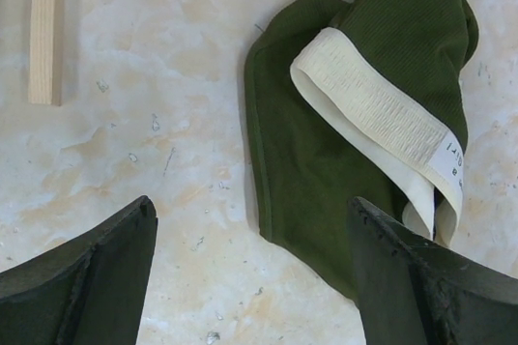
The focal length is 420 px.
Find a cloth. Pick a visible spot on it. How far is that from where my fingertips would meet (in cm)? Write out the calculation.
Where the fingertips would meet: pixel (250, 209), depth ≈ 14.9 cm
Cloth: pixel (398, 38), depth ≈ 25.1 cm
Forward = object depth - fingertip depth = 25.1 - 14.9 = 10.2 cm
Right of the fingertips ≈ 8.9 cm
Down from the fingertips ≈ -8.9 cm
Total distance = sqrt(forward^2 + right^2 + down^2) = sqrt(10.2^2 + 8.9^2 + (-8.9)^2) = 16.2 cm
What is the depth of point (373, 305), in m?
0.116
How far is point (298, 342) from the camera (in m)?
0.291
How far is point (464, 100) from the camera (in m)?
0.311
